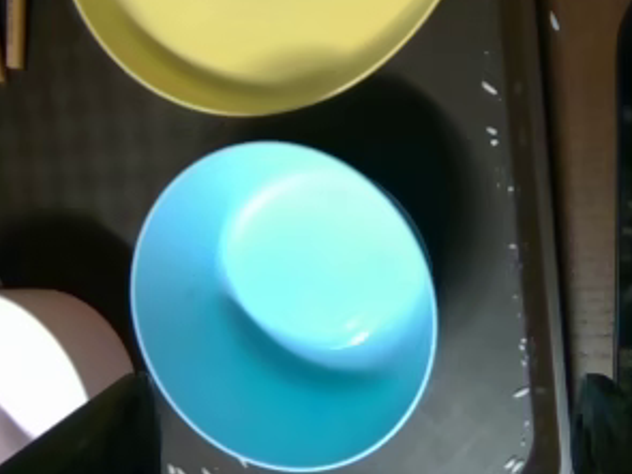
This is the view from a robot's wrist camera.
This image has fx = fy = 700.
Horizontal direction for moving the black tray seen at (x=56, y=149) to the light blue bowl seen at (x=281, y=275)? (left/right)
Right.
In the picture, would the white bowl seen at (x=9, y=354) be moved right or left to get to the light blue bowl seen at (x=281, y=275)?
Right.
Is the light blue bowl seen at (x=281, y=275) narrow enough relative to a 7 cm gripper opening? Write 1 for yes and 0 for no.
0
